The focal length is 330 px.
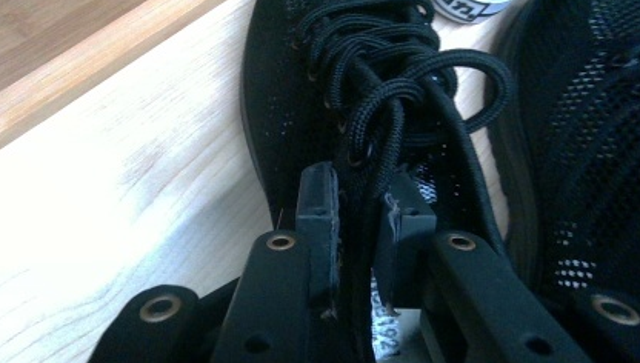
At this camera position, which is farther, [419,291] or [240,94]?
[240,94]

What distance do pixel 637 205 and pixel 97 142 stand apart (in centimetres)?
25.3

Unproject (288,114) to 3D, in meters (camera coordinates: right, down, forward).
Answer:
(-0.014, -0.031, 0.152)

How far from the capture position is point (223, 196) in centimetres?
18.2

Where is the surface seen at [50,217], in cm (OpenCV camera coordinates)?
(-14.1, 1.9, 17.1)

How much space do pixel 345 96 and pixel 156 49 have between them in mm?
144

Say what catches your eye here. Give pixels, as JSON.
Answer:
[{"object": "black knit lace-up shoe", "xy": [363, 111]}]

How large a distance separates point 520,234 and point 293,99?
13.9cm

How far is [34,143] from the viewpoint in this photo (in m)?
0.178

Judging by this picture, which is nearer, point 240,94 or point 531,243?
point 531,243

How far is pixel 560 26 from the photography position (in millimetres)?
174

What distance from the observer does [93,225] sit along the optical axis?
173 millimetres

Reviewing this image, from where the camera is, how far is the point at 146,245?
0.173 m

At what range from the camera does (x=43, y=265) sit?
0.546ft

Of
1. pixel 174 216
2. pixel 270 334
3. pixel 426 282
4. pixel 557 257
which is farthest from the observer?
pixel 174 216

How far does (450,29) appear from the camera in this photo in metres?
0.219

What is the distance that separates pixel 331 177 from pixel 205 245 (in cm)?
10.6

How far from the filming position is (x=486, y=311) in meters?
0.054
